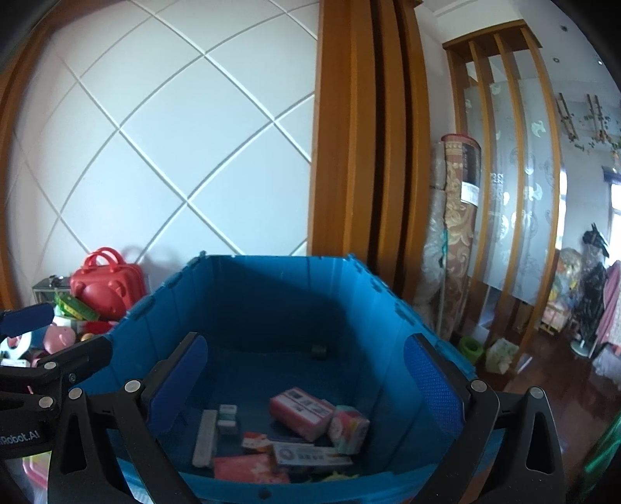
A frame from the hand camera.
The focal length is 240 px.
What depth does the camera see point (365, 166) at?

739 millimetres

Guess how far point (317, 178) is from the lens.

745 millimetres

What is the depth value of point (248, 123)?

719 millimetres

How far is point (491, 140) from where the picture was taken?

838 millimetres

So how far away from us is point (144, 252) in this picture?

720 millimetres

How far from the camera would you say point (274, 156) is?

782 millimetres

Could you estimate how far point (224, 137) is from the camera?

708 millimetres

